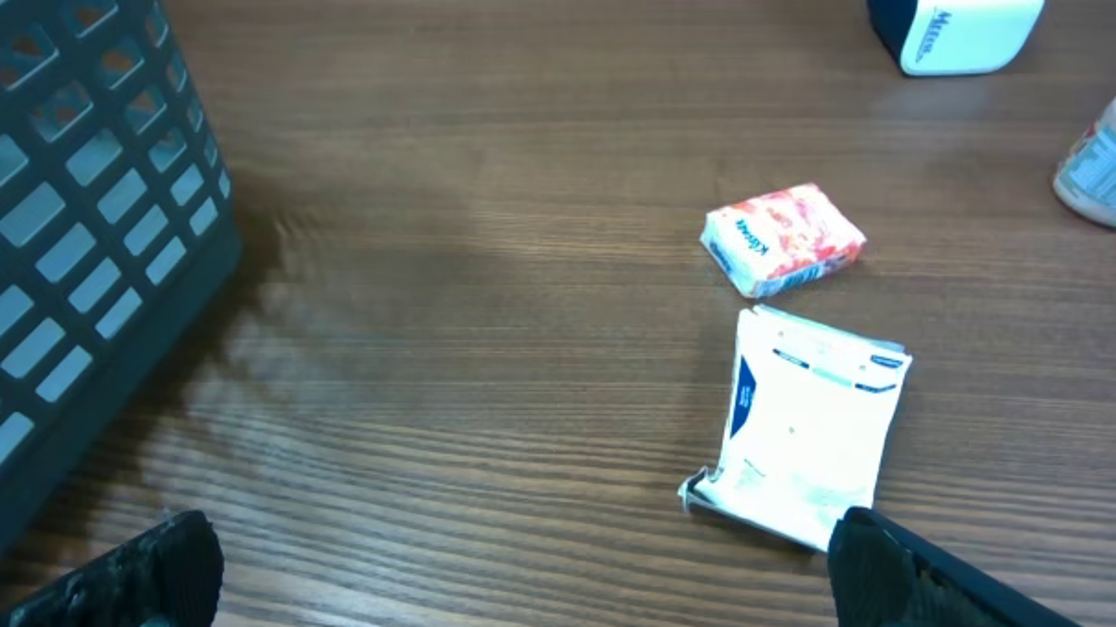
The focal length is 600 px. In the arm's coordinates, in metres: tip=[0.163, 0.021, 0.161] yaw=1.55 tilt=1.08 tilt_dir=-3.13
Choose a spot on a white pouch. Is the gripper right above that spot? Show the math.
White pouch: pixel (804, 423)
Spot straight below the gripper: below the image
Error right in the image ≈ 0.120 m
Error up in the image ≈ 0.098 m
Image right, in the arm's axes = (cos(yaw), sin(yaw)) = (cos(1.55), sin(1.55)) = (0.021, 1.000)
Image up, in the arm's axes = (-sin(yaw), cos(yaw)) = (-1.000, 0.021)
Move = error right · image right + error up · image up = 0.120 · (0.021, 1.000) + 0.098 · (-1.000, 0.021) = (-0.095, 0.122) m
Target = tip + move = (0.163, 0.021) + (-0.095, 0.122) = (0.068, 0.143) m
Length of the move = √((-0.095)² + 0.122²) = 0.155 m
Lined up (within 0.02 m)? 0.155 ≥ 0.02, so no
